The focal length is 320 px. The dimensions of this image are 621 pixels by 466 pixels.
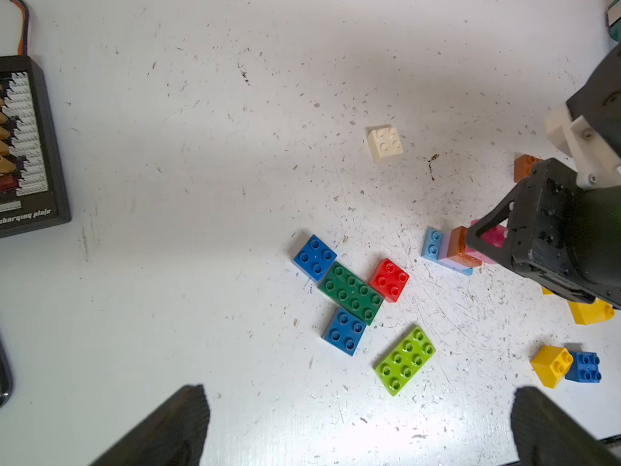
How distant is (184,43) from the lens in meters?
0.360

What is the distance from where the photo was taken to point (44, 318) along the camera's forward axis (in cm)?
29.7

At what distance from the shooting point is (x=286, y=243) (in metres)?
0.331

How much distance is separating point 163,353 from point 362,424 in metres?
0.191

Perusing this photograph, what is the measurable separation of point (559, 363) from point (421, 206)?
0.220 meters

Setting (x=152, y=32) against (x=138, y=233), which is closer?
(x=138, y=233)

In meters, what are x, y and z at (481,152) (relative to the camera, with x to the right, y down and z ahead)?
(0.225, -0.099, 0.384)

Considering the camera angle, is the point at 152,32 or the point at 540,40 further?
the point at 540,40

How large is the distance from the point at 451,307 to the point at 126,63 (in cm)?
41.7

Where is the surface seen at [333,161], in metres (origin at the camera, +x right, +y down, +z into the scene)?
(0.028, -0.075, 0.355)

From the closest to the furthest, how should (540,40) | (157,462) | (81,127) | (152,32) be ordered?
(157,462), (81,127), (152,32), (540,40)

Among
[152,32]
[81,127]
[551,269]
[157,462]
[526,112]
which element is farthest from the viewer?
[526,112]

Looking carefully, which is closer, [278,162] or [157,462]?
[157,462]

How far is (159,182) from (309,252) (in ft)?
0.511

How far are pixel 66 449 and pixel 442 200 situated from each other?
1.324 ft

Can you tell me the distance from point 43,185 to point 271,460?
0.291 meters

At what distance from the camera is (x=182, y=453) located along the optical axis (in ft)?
0.298

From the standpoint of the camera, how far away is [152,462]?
80 mm

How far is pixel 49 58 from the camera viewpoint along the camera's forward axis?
33.9 centimetres

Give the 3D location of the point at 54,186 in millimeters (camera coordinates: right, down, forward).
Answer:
(-209, -37, 300)

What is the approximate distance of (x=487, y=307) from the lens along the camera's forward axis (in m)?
0.343

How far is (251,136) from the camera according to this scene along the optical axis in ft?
1.144

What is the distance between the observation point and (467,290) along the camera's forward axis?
344 millimetres
